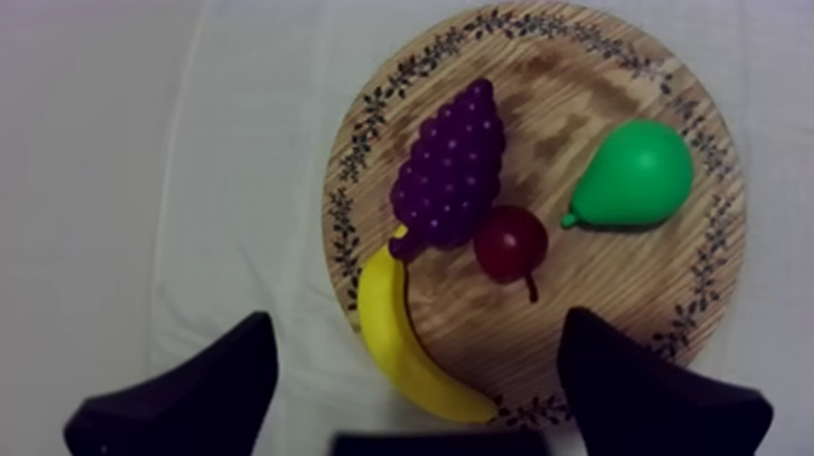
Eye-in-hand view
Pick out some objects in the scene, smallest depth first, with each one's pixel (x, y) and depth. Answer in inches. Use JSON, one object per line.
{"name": "green pear", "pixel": [642, 172], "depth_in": 9.8}
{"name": "red cherry", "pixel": [511, 243], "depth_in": 11.7}
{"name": "purple grape bunch", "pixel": [448, 182], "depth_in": 12.1}
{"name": "round wooden plate", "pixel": [562, 77], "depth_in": 12.8}
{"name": "yellow banana", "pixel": [388, 334], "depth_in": 13.0}

